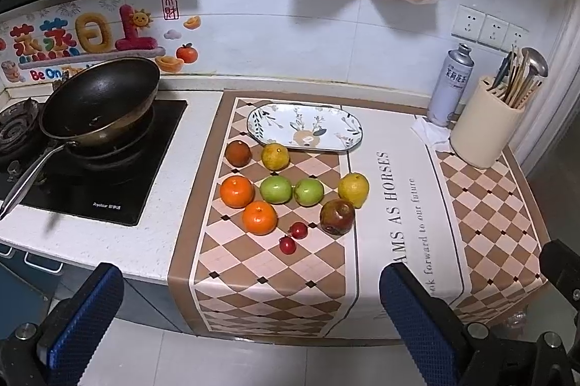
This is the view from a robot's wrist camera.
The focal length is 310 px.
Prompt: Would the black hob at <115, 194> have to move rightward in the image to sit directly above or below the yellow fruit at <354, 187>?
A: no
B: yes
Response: B

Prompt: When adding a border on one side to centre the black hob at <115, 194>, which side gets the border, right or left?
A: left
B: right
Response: A

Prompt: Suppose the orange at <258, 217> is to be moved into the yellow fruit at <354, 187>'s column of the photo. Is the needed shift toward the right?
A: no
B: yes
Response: B

